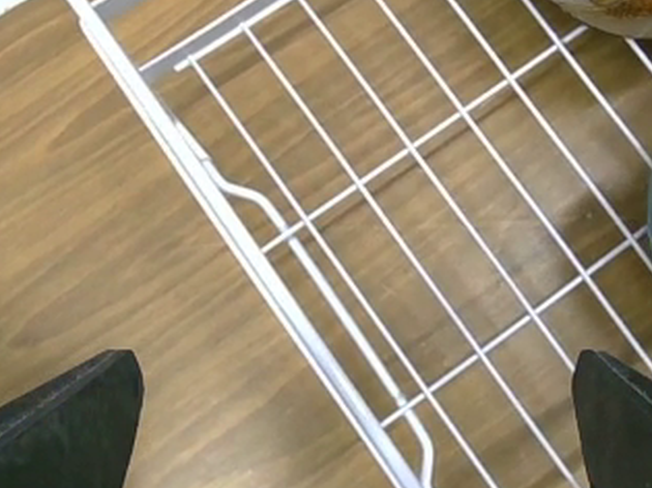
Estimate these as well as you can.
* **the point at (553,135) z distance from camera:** 37.9 centimeters.
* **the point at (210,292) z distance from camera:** 37.6 centimeters.
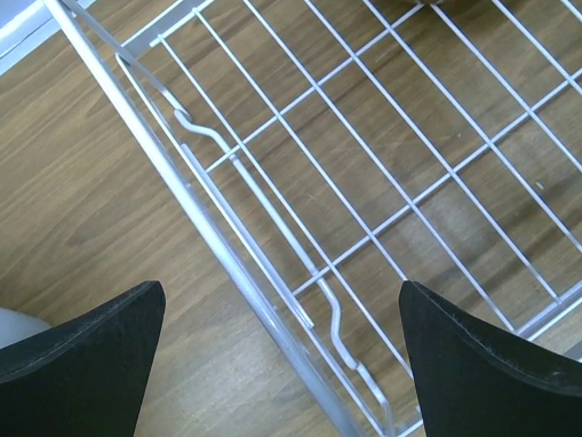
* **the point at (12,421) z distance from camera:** 7.2 centimeters.
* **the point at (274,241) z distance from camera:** 28.9 centimeters.
